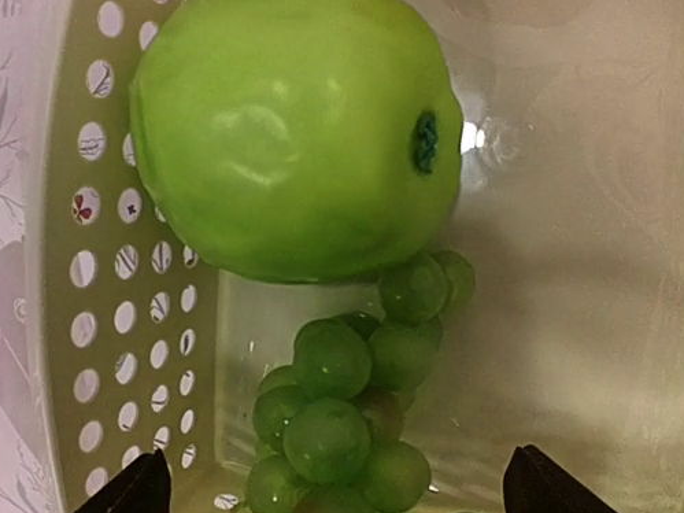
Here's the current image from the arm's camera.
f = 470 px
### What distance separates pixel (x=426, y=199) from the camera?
Pixel (x=426, y=199) sits about 0.097 meters away.

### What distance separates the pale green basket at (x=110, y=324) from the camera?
The pale green basket at (x=110, y=324) sits about 0.109 meters away.

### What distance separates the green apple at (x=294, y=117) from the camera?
The green apple at (x=294, y=117) sits about 0.077 meters away.

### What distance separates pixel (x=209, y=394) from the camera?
Pixel (x=209, y=394) sits about 0.164 meters away.

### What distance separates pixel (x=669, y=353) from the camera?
Pixel (x=669, y=353) sits about 0.133 meters away.

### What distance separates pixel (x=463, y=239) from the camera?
Pixel (x=463, y=239) sits about 0.146 meters away.

